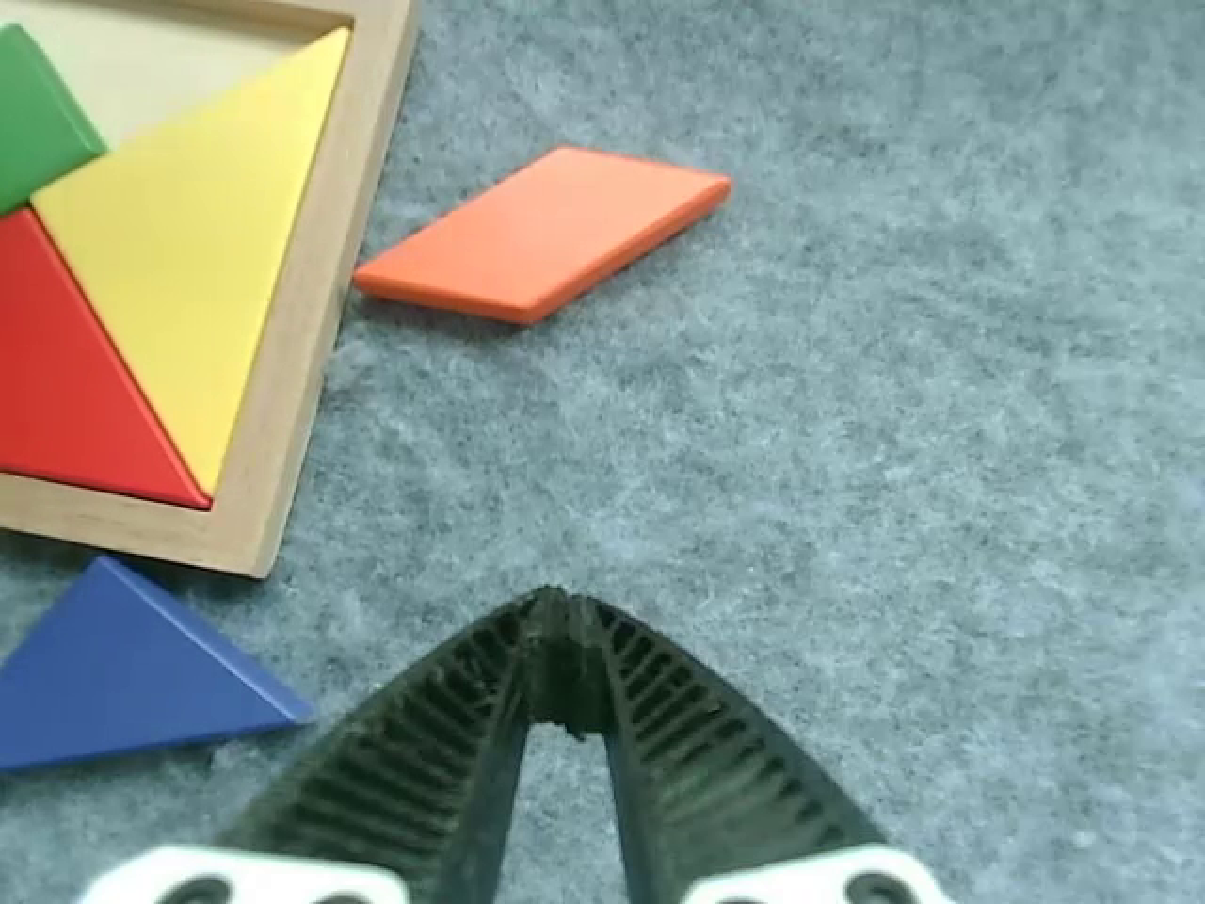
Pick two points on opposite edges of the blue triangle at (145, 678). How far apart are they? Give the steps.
Real size ≈ 3.0 cm
Opposite edges: (129, 569), (155, 746)
Size in the image = √((155 - 129)² + (746 - 569)²) = 179 px
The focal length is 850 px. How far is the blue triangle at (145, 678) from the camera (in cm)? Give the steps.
Depth = focal length · real size / size in the image = 850 · 3.0 / 179 = 14.2 cm
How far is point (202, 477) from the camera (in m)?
0.150
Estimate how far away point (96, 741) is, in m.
0.140
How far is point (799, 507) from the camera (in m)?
0.162
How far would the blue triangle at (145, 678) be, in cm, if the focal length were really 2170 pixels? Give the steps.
Depth = focal length · real size / size in the image = 2170 · 3.0 / 179 = 36.4 cm
